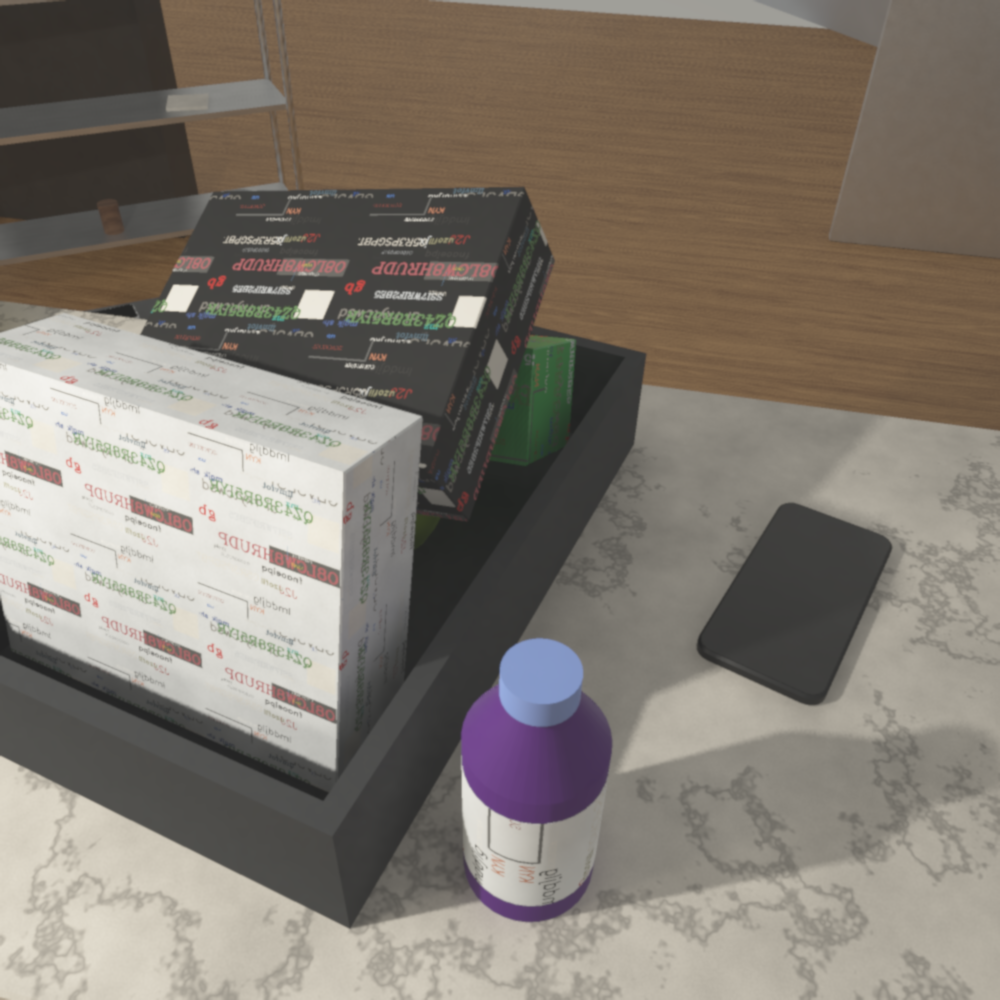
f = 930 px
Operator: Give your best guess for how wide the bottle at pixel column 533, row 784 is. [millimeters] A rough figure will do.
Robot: 55 mm
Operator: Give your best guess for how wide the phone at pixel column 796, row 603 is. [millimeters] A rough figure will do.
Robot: 72 mm
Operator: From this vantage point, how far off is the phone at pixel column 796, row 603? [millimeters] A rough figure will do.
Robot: 533 mm
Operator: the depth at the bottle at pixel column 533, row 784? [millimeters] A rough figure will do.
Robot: 338 mm
